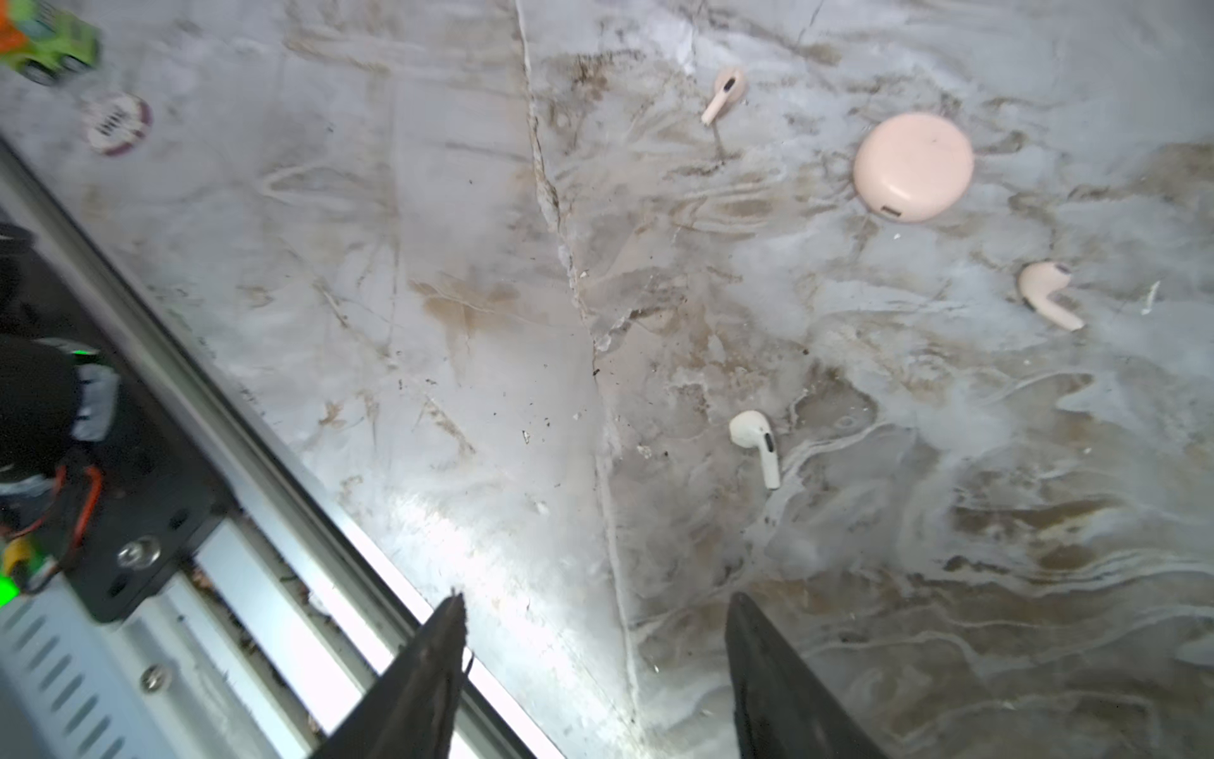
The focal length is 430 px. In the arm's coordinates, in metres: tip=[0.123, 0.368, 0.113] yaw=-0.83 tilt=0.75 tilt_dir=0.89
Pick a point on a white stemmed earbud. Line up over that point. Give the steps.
White stemmed earbud: pixel (748, 425)
Going straight down, the gripper lands at: (622, 559)
Error right in the picture ≈ 0.056 m
Error up in the picture ≈ 0.052 m
Picture right, in the arm's axes = (cos(yaw), sin(yaw)) = (cos(-0.83), sin(-0.83)) = (0.675, -0.738)
Picture up, in the arm's axes = (-sin(yaw), cos(yaw)) = (0.738, 0.675)
Move = error right * picture right + error up * picture up = 0.056 * (0.675, -0.738) + 0.052 * (0.738, 0.675) = (0.076, -0.006) m
Target = tip + move = (0.123, 0.368) + (0.076, -0.006) = (0.199, 0.362) m
Length of the move = sqrt(0.076^2 + (-0.006)^2) = 0.076 m
Already lined up (within 0.02 m)? 0.076 >= 0.02, so no
